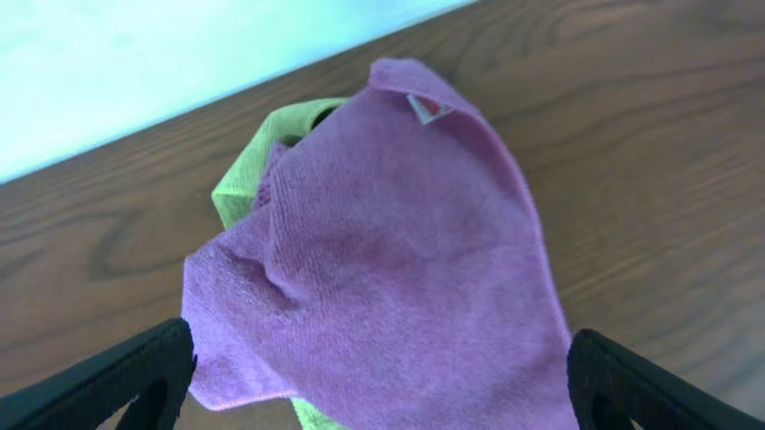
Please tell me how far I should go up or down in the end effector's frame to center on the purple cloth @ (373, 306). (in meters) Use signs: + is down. 0.050
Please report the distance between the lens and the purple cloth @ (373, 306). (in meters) 0.192
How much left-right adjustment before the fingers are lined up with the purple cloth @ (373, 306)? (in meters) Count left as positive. 0.003
